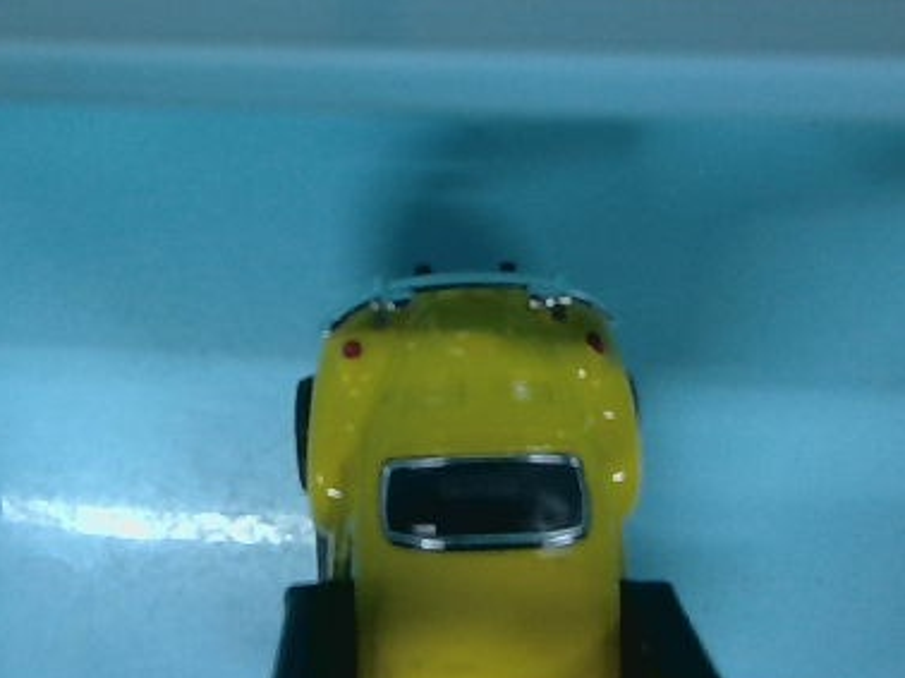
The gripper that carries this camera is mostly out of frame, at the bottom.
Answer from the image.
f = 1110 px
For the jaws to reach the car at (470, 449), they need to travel 0.3 cm left, 3.5 cm up and 1.5 cm back.
